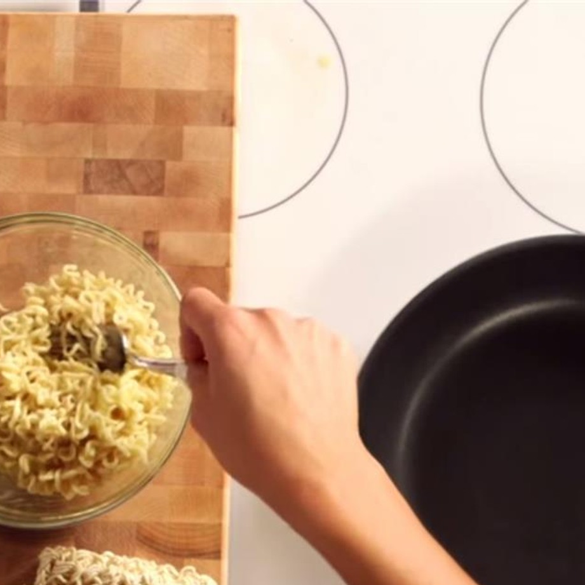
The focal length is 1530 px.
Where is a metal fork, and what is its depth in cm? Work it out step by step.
Location: (116, 352)
Edges: (52, 336), (186, 370)
Size in the image = sqrt((186 - 52)^2 + (370 - 336)^2) = 138 px
Actual size: about 6.6 cm
Depth = focal length * actual size / size in the image = 1530 * 6.6 / 138 = 73.2 cm
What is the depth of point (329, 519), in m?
0.651
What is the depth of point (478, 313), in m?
0.803
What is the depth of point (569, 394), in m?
0.809
